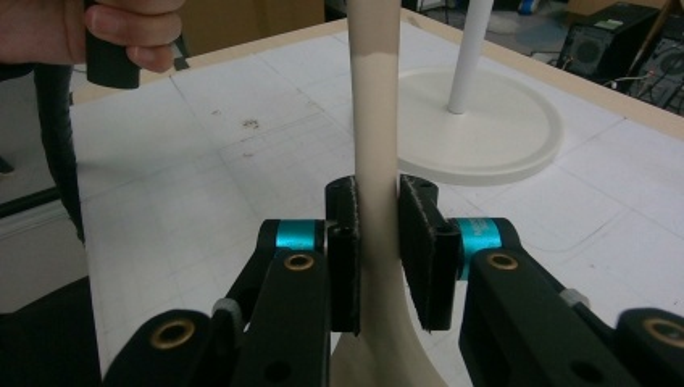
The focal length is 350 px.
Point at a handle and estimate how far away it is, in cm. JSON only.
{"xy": [112, 70], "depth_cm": 20.1}
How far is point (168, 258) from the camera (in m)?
0.256
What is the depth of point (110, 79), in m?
0.203
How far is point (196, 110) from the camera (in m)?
0.406
